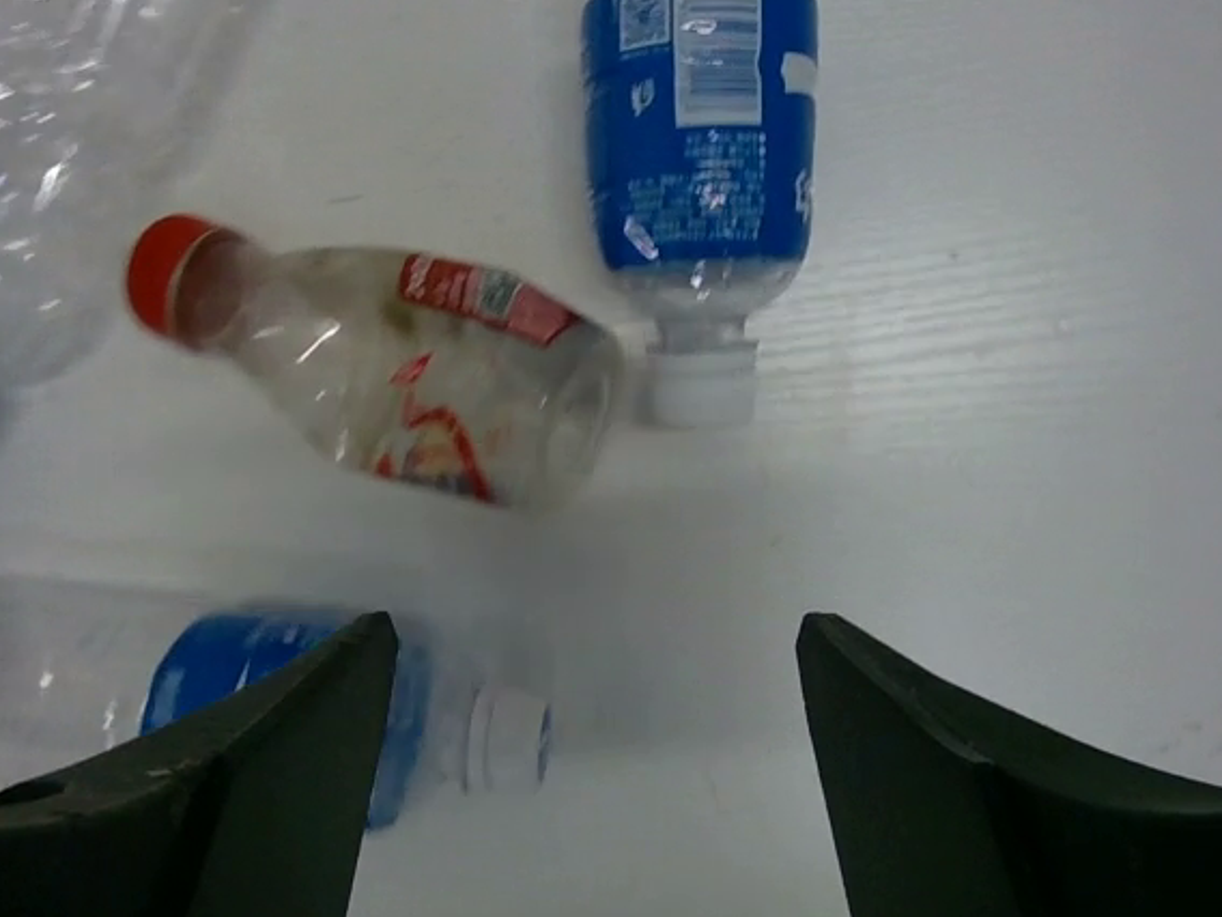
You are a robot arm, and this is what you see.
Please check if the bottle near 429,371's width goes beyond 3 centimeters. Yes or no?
Yes
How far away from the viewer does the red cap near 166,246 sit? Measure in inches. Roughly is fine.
Around 10 inches
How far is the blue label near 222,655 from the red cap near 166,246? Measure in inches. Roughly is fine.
Around 5 inches
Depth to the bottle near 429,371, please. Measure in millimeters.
Around 240 millimeters
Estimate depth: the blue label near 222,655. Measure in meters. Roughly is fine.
Around 0.25 meters
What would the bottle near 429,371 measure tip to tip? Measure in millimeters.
Around 149 millimeters
